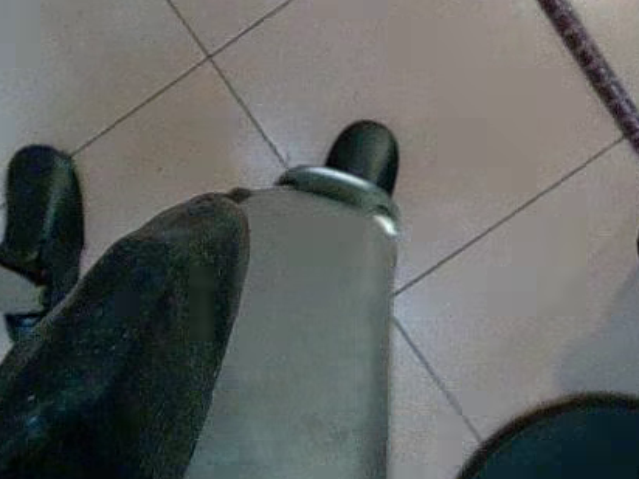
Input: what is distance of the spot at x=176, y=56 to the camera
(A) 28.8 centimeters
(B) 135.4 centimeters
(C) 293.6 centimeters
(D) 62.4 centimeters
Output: (D) 62.4 centimeters
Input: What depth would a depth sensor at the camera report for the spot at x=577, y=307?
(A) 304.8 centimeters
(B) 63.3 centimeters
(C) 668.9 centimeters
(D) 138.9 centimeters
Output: (B) 63.3 centimeters
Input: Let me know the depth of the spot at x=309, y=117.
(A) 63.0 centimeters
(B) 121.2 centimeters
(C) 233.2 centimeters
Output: (A) 63.0 centimeters
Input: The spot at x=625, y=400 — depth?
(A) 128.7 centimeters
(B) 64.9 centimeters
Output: (B) 64.9 centimeters
